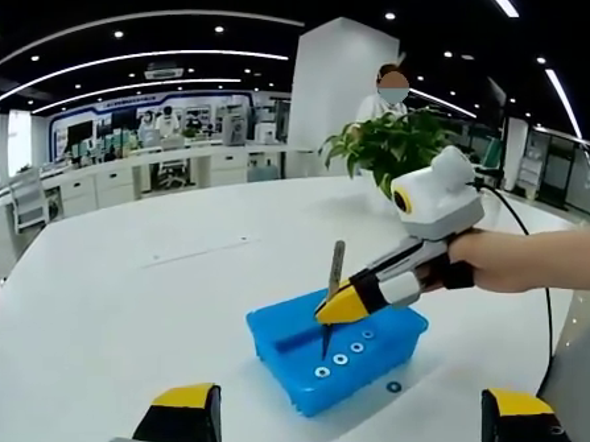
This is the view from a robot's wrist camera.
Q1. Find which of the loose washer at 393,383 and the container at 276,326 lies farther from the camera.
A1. It's the container.

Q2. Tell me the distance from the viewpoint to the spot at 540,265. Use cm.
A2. 16.3 centimetres from the camera.

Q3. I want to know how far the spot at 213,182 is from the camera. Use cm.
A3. Estimated at 267.6 centimetres.

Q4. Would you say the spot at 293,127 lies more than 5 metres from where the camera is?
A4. no

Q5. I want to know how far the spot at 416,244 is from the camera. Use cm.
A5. About 25.5 centimetres from the camera.

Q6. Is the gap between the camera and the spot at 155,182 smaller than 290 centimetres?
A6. no

